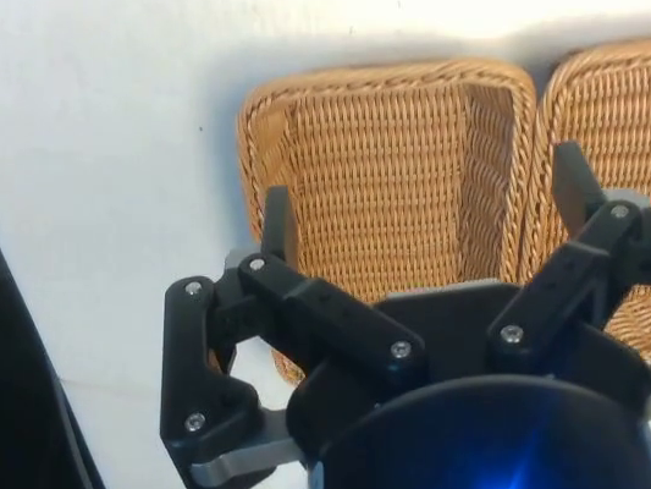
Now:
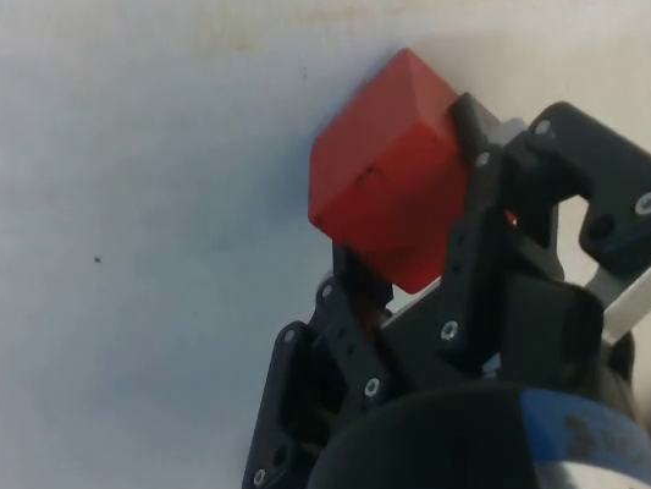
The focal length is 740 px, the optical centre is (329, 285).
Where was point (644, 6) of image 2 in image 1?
out of view
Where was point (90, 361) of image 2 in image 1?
out of view
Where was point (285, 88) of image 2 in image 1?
out of view
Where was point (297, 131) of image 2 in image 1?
out of view
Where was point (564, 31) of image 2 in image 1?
out of view
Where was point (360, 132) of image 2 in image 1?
out of view
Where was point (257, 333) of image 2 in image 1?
out of view
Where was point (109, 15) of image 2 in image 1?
out of view
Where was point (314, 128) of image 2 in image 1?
out of view
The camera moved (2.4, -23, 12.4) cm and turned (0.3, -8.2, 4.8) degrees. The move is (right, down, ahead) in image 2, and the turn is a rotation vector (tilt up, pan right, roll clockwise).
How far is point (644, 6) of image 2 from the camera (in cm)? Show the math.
Match in image 1: out of view, so can't triangulate
Estimated depth ≈ 24.1 cm
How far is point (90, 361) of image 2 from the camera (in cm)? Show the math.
Match in image 1: out of view, so can't triangulate
Estimated depth ≈ 36.1 cm
